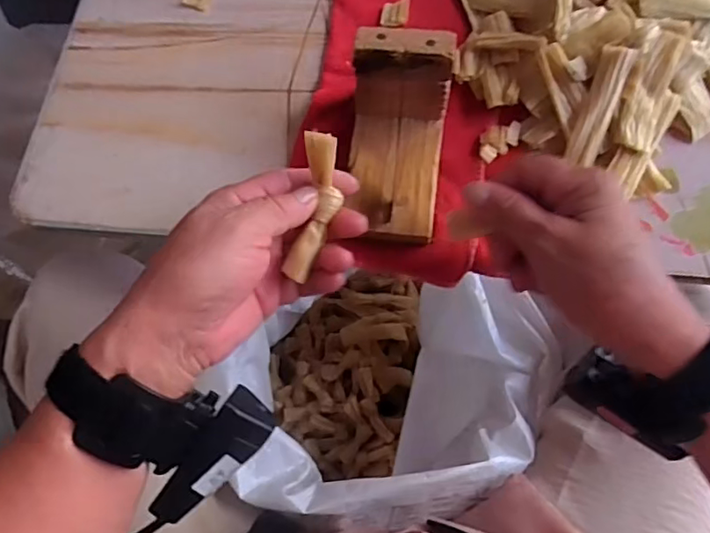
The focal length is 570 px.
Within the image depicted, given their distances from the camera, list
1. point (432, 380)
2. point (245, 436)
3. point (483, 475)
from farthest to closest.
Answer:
point (432, 380) > point (483, 475) > point (245, 436)

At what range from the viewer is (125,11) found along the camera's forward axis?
1.510 ft

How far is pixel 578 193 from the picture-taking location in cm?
28.4

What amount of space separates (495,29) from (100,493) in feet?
1.231

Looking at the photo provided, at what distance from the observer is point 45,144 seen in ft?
1.372

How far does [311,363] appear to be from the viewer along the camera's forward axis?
646mm

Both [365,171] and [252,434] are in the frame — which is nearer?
[252,434]

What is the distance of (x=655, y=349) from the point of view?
0.262 m

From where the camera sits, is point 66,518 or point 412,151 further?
point 412,151

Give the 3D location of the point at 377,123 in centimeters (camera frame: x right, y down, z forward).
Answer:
(1.5, -9.7, 38.6)

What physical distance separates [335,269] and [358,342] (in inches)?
13.64

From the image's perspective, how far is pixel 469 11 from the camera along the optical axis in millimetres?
430

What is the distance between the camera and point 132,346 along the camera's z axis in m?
0.256

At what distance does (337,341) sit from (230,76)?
333 mm

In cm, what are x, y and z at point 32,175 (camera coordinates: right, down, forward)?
(-23.3, -6.6, 41.0)

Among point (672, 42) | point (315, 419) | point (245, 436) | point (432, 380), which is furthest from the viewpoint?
point (315, 419)

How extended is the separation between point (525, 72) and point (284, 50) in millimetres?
180

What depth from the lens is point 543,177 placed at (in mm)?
298

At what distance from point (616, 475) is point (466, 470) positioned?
0.107 meters

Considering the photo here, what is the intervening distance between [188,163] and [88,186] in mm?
73

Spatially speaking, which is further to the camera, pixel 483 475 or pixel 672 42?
pixel 483 475

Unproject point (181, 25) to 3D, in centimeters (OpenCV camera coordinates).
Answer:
(-13.8, -19.2, 45.1)

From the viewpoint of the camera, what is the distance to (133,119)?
0.422 m
